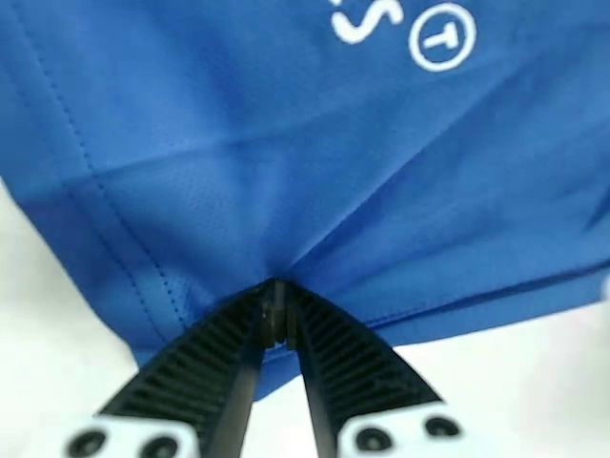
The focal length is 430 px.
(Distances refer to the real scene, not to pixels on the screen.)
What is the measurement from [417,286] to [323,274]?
0.027 m

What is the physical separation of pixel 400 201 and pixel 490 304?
41 millimetres

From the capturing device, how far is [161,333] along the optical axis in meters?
0.114

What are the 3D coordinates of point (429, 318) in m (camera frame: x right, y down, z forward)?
(0.036, 0.026, 0.125)

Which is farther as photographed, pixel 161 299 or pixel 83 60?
pixel 161 299

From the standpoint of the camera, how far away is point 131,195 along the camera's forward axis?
0.316ft

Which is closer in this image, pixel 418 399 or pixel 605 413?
pixel 418 399

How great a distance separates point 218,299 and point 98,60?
0.064 meters

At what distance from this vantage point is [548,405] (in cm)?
13.6

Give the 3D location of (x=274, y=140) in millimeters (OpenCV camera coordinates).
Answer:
(-7, -21, 100)

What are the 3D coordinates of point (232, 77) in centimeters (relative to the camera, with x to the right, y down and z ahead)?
(-1.5, -3.2, 9.1)

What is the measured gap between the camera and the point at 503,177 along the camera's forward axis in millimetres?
113

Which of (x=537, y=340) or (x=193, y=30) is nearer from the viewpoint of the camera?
(x=193, y=30)

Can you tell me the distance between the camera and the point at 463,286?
12.3cm

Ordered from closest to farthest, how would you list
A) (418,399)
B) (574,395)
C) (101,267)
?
(418,399), (101,267), (574,395)

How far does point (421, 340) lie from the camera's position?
126 mm

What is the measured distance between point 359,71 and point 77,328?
10.0 cm

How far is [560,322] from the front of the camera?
0.401 feet

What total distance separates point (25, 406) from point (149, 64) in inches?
4.42

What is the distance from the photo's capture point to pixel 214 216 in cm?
10.3

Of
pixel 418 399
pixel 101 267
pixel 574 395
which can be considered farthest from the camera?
pixel 574 395

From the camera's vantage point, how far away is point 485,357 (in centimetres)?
12.7
